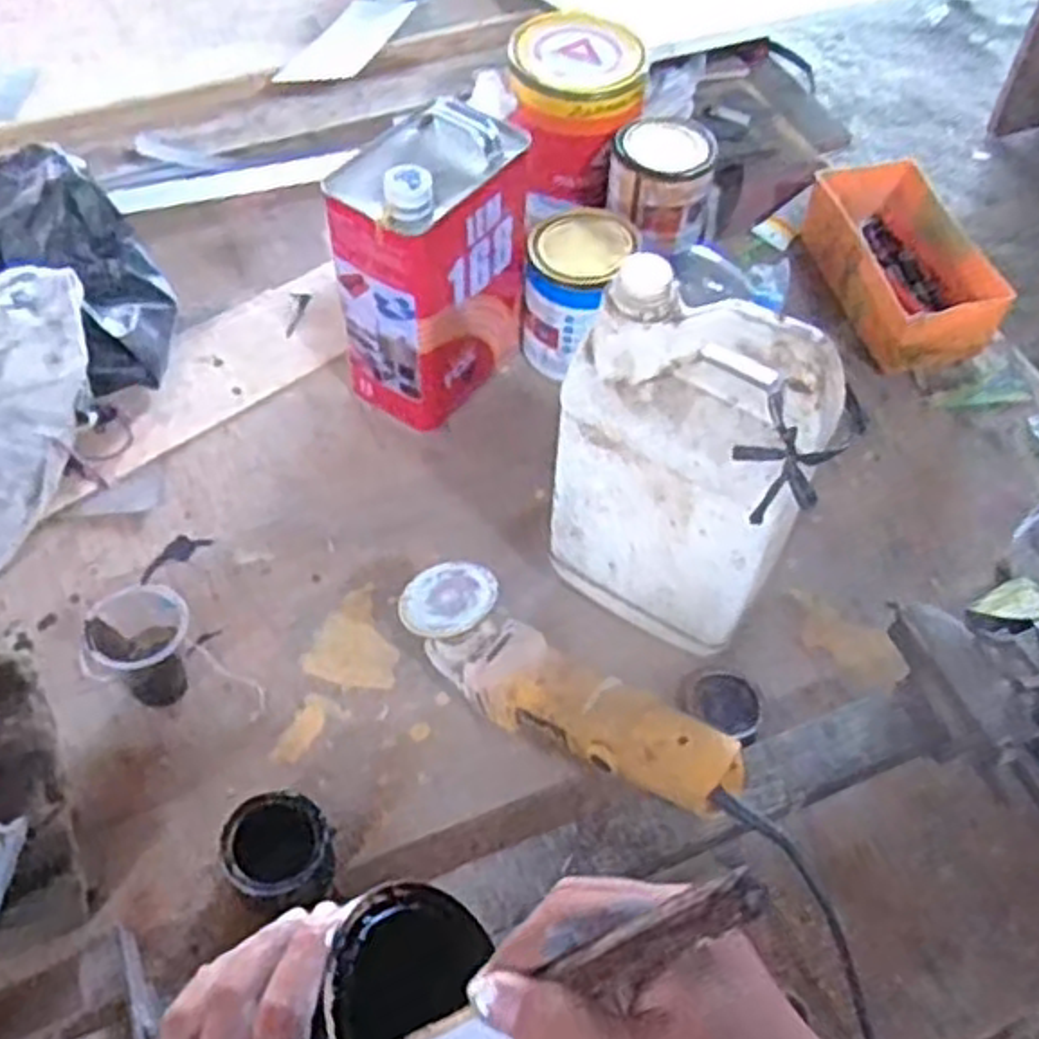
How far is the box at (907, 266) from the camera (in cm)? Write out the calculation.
Endpoints: (823, 173), (969, 359)
True span ≈ 25.4 cm
Span in pixels = √((969 - 823)² + (359 - 173)²) = 236 px
Focal length ≈ 1010 px
Depth = focal length × true span / span in pixels = 1010 × 25.4 / 236 = 108.7 cm
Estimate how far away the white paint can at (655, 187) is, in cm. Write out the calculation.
Endpoints: (663, 119), (663, 255)
True span ≈ 14.8 cm
Span in pixels = 255 - 119 = 136 px
Depth = focal length × true span / span in pixels = 1010 × 14.8 / 136 = 109.9 cm
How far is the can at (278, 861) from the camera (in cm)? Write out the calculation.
Endpoints: (275, 791), (275, 915)
True span ≈ 8.9 cm
Span in pixels = 915 - 791 = 124 px
Depth = focal length × true span / span in pixels = 1010 × 8.9 / 124 = 72.5 cm
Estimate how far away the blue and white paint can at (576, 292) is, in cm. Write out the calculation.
Endpoints: (611, 213), (526, 363)
True span ≈ 17.1 cm
Span in pixels = √((611 - 526)² + (363 - 213)²) = 172 px
Depth = focal length × true span / span in pixels = 1010 × 17.1 / 172 = 100.4 cm
